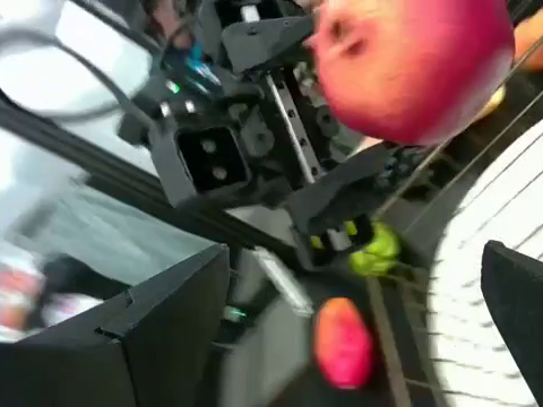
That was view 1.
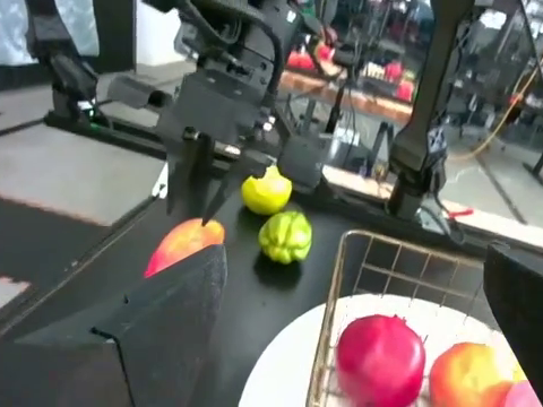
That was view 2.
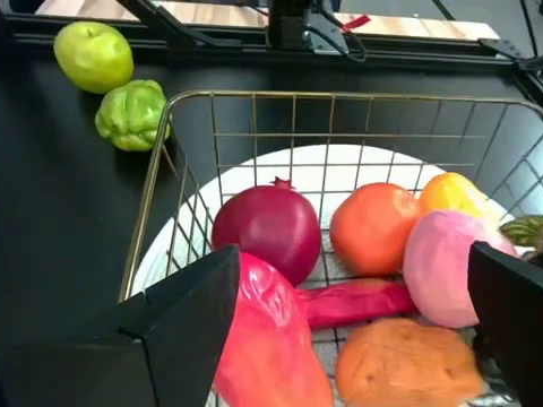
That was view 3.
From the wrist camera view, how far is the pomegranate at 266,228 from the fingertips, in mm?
148 millimetres
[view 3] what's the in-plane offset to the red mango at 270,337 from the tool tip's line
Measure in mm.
41 millimetres left and 83 millimetres down
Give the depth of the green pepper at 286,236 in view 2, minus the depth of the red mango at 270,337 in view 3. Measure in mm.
242 millimetres
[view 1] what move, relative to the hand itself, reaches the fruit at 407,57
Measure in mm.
19 millimetres right, 58 millimetres up and 51 millimetres forward
